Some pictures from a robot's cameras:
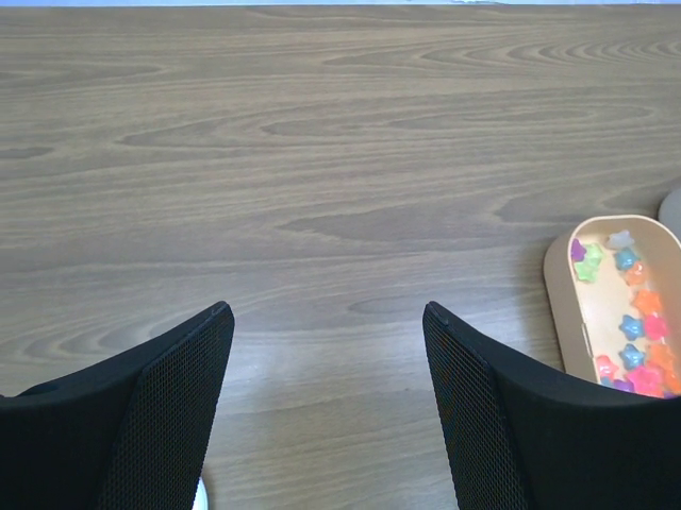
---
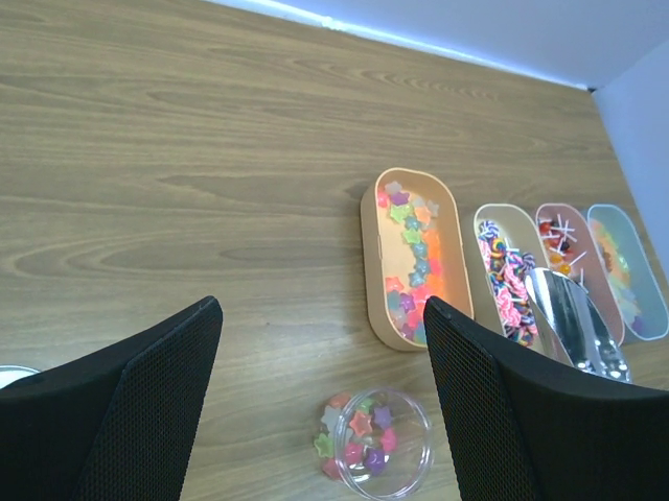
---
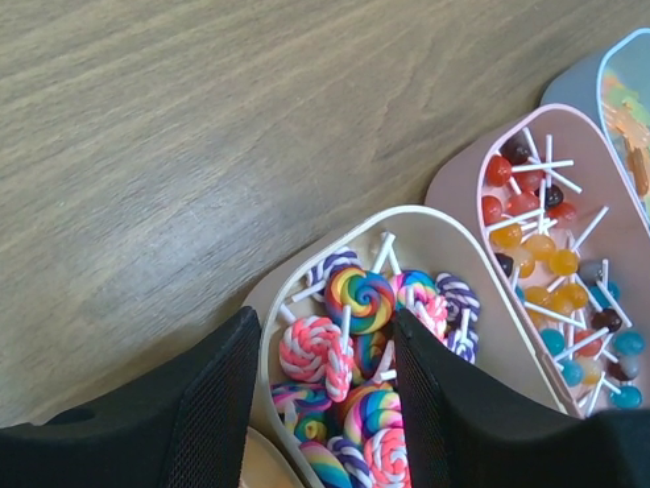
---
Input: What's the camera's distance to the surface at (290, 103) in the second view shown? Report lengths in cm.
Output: 46.3
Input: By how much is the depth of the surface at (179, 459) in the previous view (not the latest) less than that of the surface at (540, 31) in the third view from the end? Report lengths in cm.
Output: 32.0
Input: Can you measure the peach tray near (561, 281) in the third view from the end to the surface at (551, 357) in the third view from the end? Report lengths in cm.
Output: 6.3
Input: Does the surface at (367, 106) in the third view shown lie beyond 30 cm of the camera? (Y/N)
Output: N
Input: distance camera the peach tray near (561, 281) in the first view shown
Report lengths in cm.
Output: 32.9
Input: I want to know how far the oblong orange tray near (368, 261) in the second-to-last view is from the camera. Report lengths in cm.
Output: 41.4
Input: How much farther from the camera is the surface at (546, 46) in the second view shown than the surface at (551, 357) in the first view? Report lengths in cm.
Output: 32.4
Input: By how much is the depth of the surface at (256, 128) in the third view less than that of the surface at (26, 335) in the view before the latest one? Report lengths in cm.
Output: 8.9
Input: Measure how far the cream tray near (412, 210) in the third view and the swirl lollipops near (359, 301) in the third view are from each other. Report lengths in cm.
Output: 3.9
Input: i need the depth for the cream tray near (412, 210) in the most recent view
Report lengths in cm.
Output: 19.1
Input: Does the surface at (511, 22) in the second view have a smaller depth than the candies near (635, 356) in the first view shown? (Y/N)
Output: N
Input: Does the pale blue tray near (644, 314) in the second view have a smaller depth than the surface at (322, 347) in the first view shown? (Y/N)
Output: N
